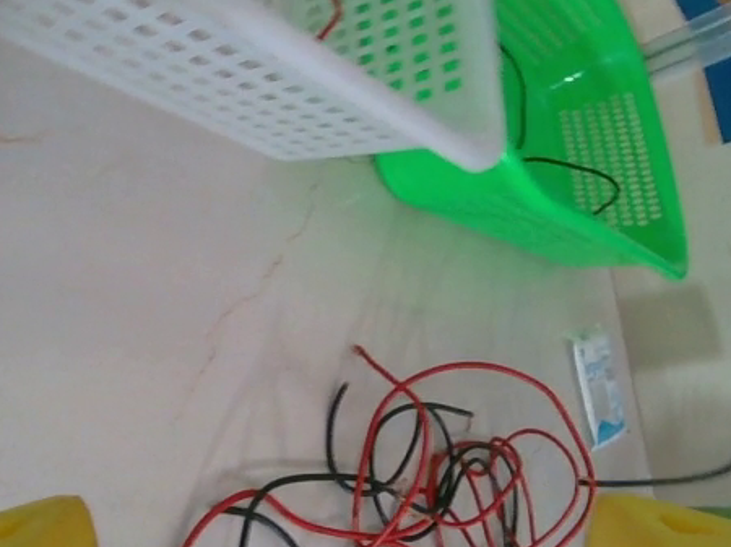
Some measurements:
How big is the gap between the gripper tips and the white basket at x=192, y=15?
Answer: 14.4 cm away.
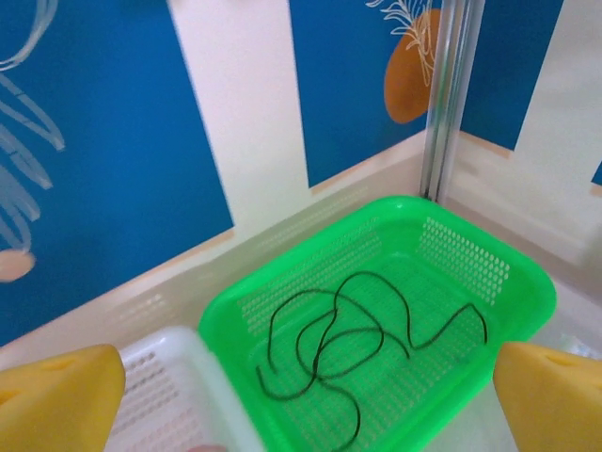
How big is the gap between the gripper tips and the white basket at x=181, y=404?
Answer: 41.9 cm away.
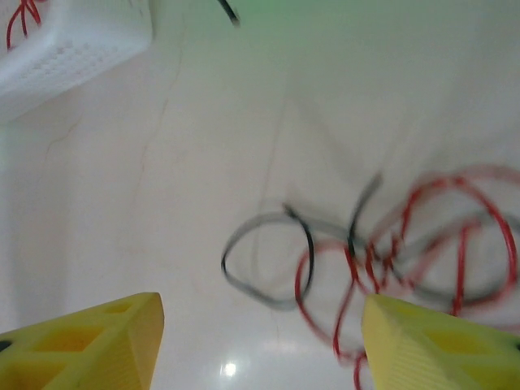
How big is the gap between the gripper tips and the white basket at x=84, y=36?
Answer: 21.5 cm away.
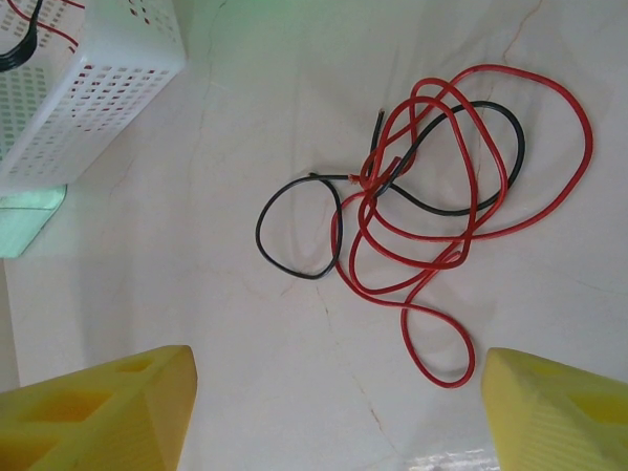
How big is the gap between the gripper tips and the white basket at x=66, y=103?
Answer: 34.5 cm away.
